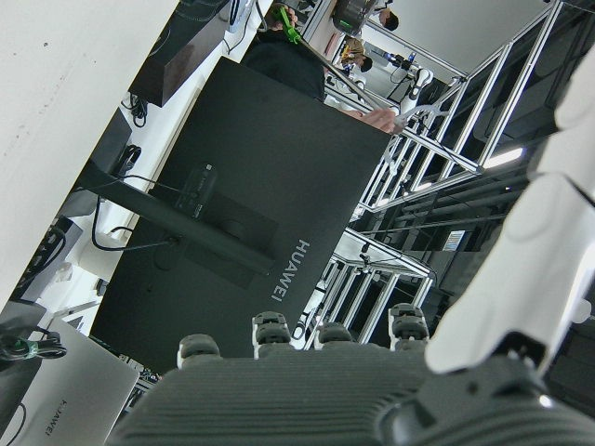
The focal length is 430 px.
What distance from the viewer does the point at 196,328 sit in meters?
0.71

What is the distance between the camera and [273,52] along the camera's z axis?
1.49m

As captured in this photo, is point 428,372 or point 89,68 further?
point 89,68

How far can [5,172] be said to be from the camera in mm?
383

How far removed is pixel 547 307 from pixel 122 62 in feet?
1.67

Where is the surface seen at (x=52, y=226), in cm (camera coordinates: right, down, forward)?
(-35.1, 0.0, 61.4)

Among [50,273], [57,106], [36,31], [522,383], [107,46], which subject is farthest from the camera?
[50,273]

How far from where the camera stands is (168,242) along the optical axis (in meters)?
0.71

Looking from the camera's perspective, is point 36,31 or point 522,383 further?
point 36,31

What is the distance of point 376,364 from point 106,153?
0.67m

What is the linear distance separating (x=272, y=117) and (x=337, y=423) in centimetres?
66.0

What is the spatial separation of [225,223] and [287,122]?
19.3 cm

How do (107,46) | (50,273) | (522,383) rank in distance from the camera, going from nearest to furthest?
(522,383)
(107,46)
(50,273)

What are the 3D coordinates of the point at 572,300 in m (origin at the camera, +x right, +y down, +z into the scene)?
(0.048, 0.013, 0.075)

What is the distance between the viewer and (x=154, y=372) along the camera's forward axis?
737mm

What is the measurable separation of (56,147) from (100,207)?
0.37 m

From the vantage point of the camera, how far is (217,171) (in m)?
0.71

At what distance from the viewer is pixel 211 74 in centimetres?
72.1

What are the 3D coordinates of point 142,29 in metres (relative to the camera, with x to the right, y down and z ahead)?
(-0.175, -0.222, 0.484)

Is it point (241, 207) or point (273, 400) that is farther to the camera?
point (241, 207)

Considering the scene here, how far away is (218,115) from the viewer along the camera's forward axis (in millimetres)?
711

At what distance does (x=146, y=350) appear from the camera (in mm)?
736
